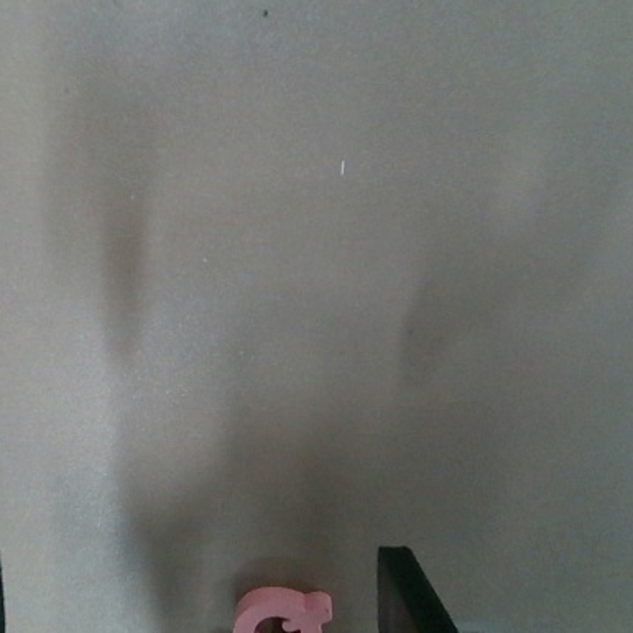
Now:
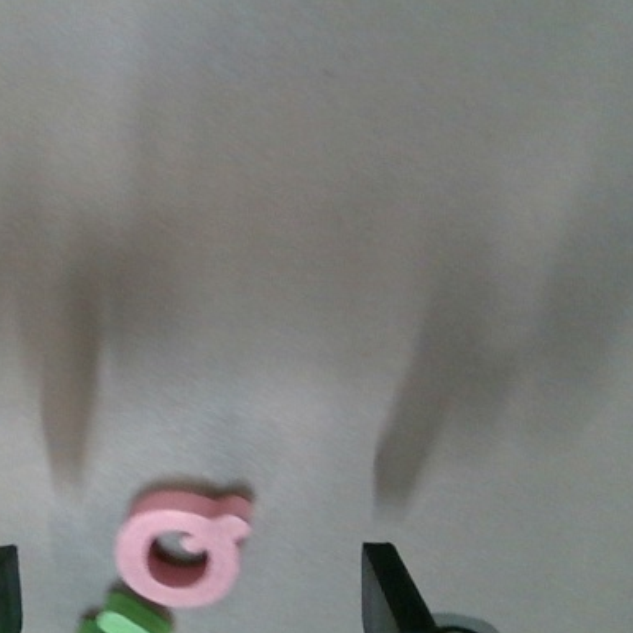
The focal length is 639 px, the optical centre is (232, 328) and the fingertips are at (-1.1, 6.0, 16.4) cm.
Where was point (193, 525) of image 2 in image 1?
[289, 612]
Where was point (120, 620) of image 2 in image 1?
out of view
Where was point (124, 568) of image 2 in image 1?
out of view
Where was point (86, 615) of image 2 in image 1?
out of view
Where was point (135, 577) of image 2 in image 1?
out of view
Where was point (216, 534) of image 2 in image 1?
[306, 619]
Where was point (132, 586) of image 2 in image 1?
out of view
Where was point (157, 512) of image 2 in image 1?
[261, 601]
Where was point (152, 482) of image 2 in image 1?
[256, 576]
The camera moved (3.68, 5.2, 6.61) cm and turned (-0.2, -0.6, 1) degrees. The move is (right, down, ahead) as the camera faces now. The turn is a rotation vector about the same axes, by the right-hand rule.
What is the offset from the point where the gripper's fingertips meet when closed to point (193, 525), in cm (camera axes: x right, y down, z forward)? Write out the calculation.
Match in image 1: (289, 612)
Lens distortion: small
Corrected for the turn = (289, 612) rotated by (0.2, 0.6, -1) degrees = (301, 609)
Parallax in x = 301 - 193 = 108 px
Pixels from centre = 301 - 232 = 69 px
Depth = (focal length * move right - pixels from centre * move ahead) / parallax = (639 * 3.68 - 69 * 6.61) / 108 = (2351.52 - 456.09) / 108 = 1895.43 / 108 = 17.6 cm
Right of the camera = (x - centre x) * depth / focal length = (193 - 232) * 17.6 / 639 = -1.1 cm
Down from the camera = (y - centre y) * depth / focal length = (525 - 328) * 17.6 / 639 = 5.4 cm
From the fingertips = (right, down, depth) - fingertips = (-1.1, 5.4, 17.6) - (-1.1, 6.0, 16.4) = (0.0, -0.6, 1.2) cm
Between the fingers? maybe
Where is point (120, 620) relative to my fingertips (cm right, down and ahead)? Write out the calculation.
Match in image 1: out of view, so can't triangulate
Depth by eye ~ 18.4 cm
Right of the camera = (x - centre x) * depth / focal length = (120 - 232) * 18.4 / 639 = -3.2 cm
Down from the camera = (y - centre y) * depth / focal length = (620 - 328) * 18.4 / 639 = 8.4 cm
From the fingertips = (right, down, depth) - fingertips = (-3.2, 8.4, 18.4) - (-1.1, 6.0, 16.4) = (-2.1, 2.4, 2.0) cm
Between the fingers? no
